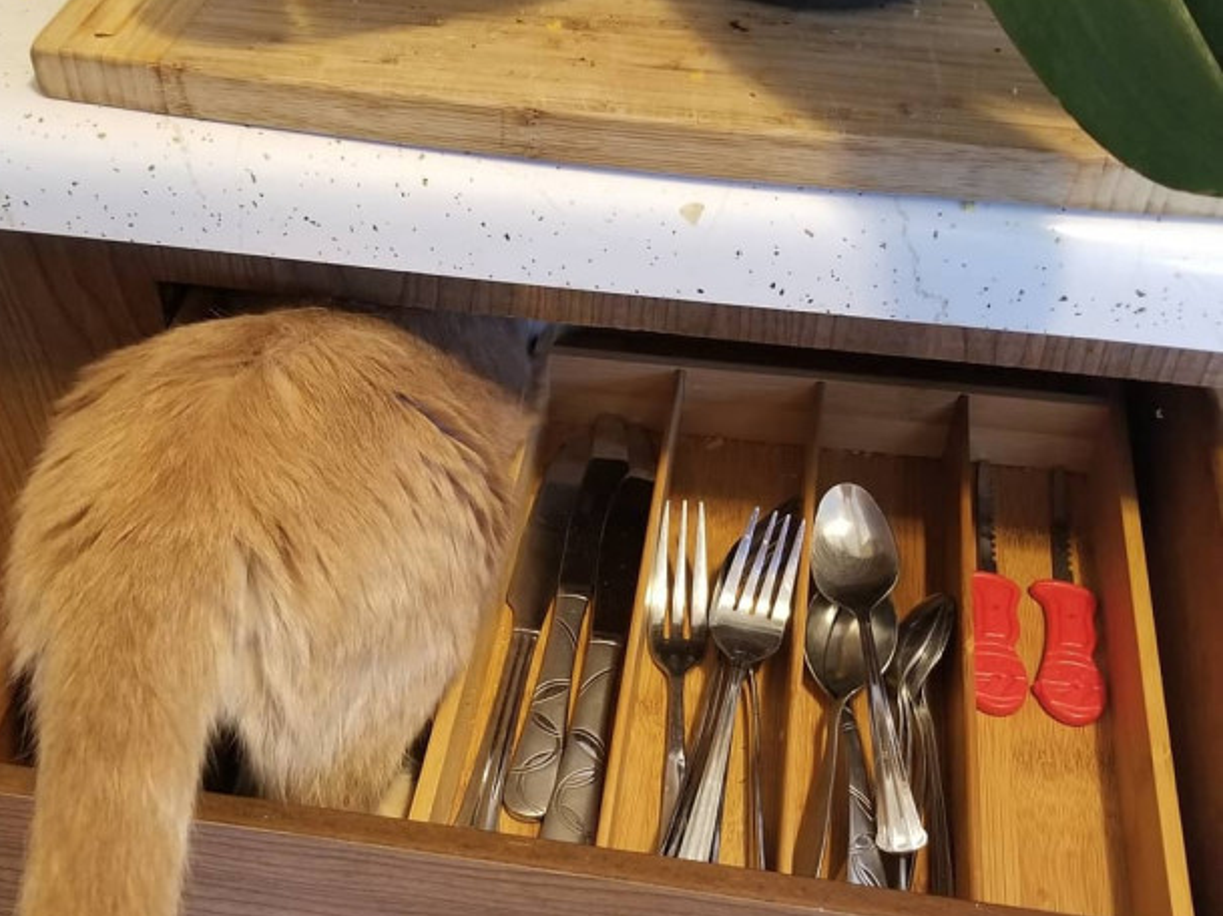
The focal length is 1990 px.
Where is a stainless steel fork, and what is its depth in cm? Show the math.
Position in the image: (740, 651)
Edge pixels: (695, 856), (776, 511)
Size in the image = √((776 − 695)² + (856 − 511)²) = 354 px
True size ≈ 16.8 cm
Distance from the camera = focal length × true size ÷ size in the image = 1990 × 16.8 ÷ 354 = 94.4 cm
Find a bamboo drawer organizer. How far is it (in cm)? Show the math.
Position in the image: (922, 487)
Edge pixels: (549, 438), (1169, 776)
Size in the image = √((1169 − 549)² + (776 − 438)²) = 706 px
True size ≈ 33.5 cm
Distance from the camera = focal length × true size ÷ size in the image = 1990 × 33.5 ÷ 706 = 94.4 cm
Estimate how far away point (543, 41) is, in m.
0.80
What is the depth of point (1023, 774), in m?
0.92
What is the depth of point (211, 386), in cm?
82.0
